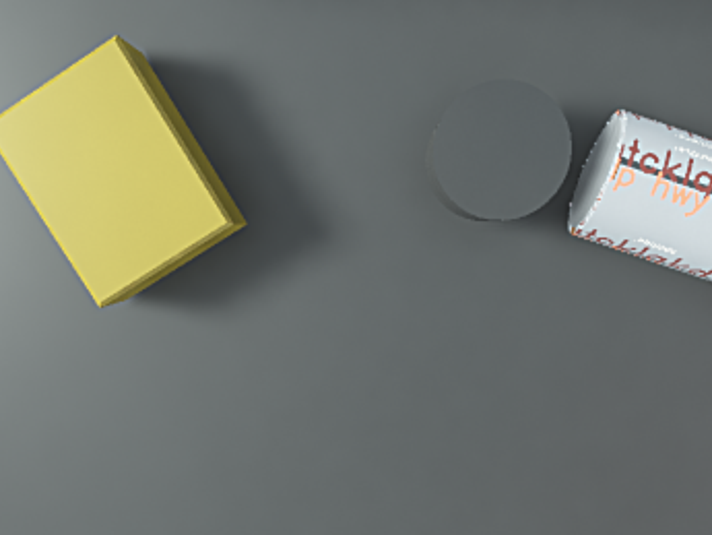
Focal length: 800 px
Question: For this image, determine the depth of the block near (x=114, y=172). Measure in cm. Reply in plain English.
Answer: Seen from the camera, the block near (x=114, y=172) lies at a depth of 21 cm.

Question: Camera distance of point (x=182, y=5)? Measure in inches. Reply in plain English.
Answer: The camera sees point (x=182, y=5) at a depth of 9 in.

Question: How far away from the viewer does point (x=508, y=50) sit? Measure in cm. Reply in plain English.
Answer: Measured from the camera, point (x=508, y=50) is 23 cm away.

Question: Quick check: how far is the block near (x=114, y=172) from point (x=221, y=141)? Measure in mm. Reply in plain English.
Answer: Measured point to point, the block near (x=114, y=172) and point (x=221, y=141) are 35 mm apart.

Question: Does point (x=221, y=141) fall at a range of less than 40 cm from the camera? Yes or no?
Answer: yes

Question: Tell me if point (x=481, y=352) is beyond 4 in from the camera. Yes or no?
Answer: yes

